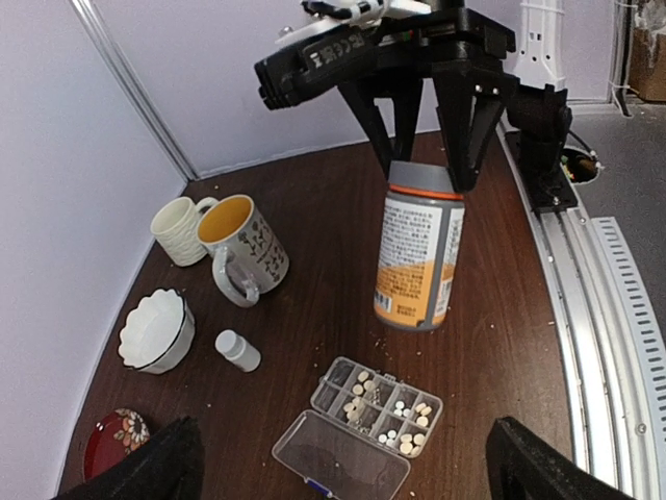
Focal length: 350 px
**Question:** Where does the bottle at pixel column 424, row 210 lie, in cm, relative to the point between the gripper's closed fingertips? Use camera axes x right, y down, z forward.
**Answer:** (4.5, -8.1, 10.2)

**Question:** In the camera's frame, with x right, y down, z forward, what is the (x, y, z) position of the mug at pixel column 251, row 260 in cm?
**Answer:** (-11.5, 0.0, 43.3)

